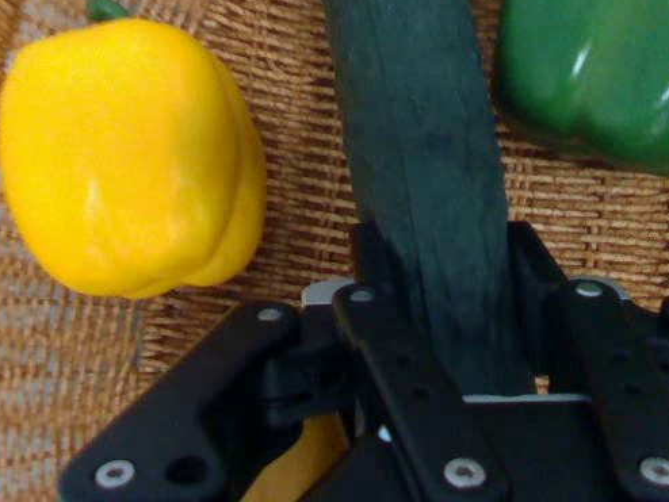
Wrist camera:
Listing the dark blade and the green bell pepper at 629,3 by position from left to right, someone accidentally reversed the order. Which ended up first, the dark blade or the green bell pepper at 629,3? The green bell pepper
Seen from the camera, does reaching the dark blade from its left put the hand between the yellow bell pepper at 127,157 and the dark blade? Yes
Suppose the yellow bell pepper at 127,157 and a cup placed at the exact middle of the image trade positions. Which way does the cup travel, right or left? Left
Hit the green bell pepper at 629,3 from its right side, as seen in the image: would it move toward the picture's middle? Yes
Taking the top-left corner as the origin, which would have the maximum y pixel coordinate, the dark blade or the green bell pepper at 629,3? The dark blade
